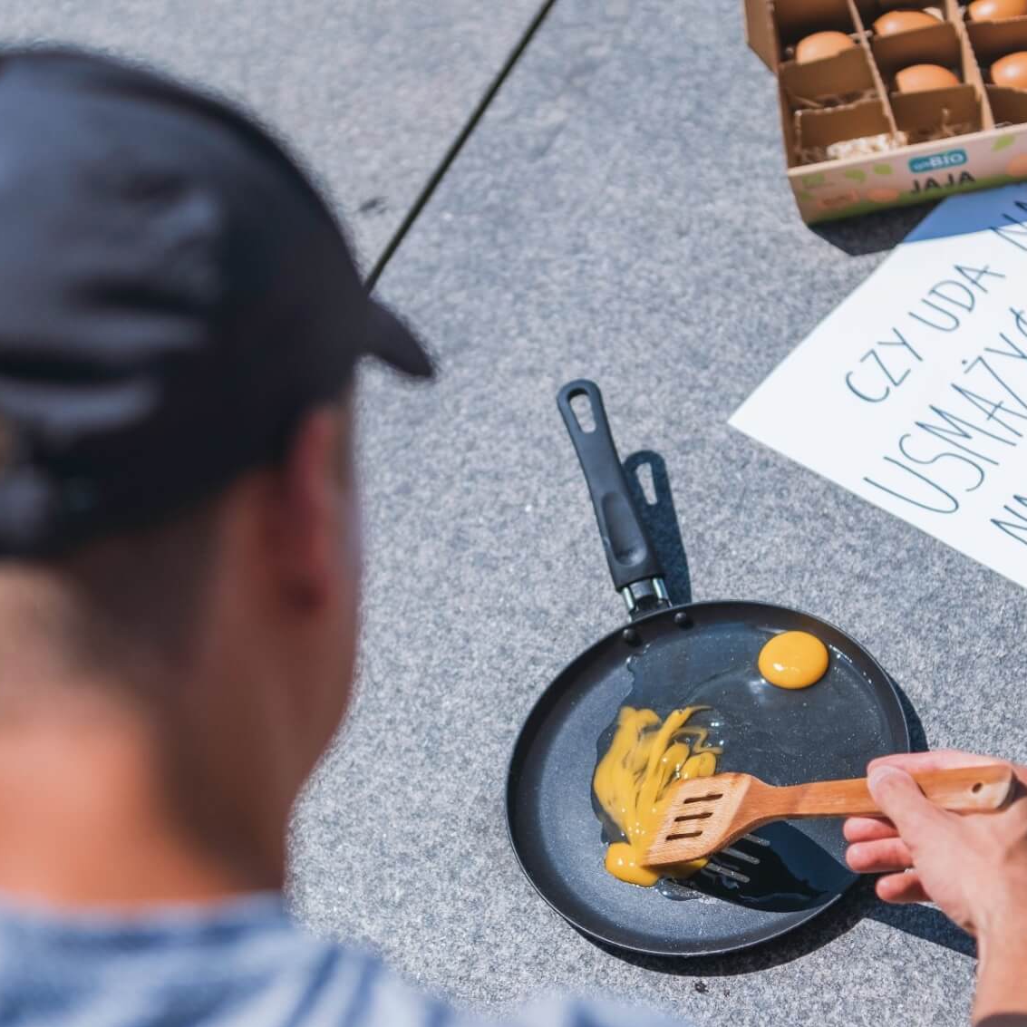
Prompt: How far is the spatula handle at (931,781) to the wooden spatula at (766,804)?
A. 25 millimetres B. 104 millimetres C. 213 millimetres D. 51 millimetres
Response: B

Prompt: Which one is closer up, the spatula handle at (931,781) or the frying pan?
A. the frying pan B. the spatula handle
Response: B

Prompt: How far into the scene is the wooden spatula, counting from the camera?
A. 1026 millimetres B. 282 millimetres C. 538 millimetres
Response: A

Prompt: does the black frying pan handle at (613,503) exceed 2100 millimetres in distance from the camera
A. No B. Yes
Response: A

